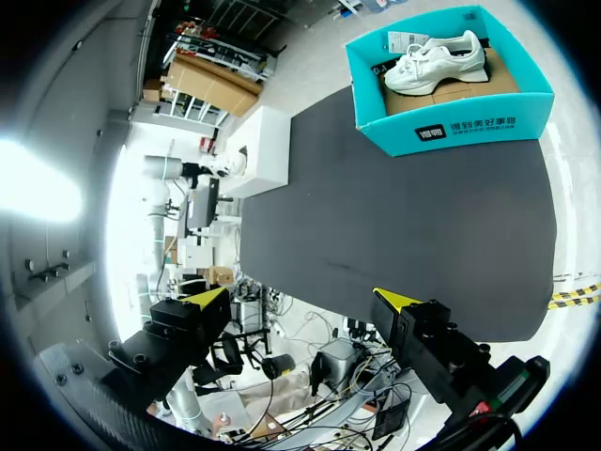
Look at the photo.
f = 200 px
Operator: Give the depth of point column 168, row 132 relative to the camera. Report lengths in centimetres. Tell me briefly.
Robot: Relative to the camera, point column 168, row 132 sits at a depth of 382.5 centimetres.
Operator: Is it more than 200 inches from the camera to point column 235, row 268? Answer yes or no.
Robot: No
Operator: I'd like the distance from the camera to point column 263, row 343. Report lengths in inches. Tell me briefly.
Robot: From where the picture was taken, point column 263, row 343 is about 82.3 inches away.
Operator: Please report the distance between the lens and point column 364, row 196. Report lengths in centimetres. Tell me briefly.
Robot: The depth of point column 364, row 196 is 48.5 centimetres.
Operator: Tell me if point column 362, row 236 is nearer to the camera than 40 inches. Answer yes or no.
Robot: Yes
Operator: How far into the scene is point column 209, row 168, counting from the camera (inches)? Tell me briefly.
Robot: Point column 209, row 168 sits 30.0 inches from the camera.
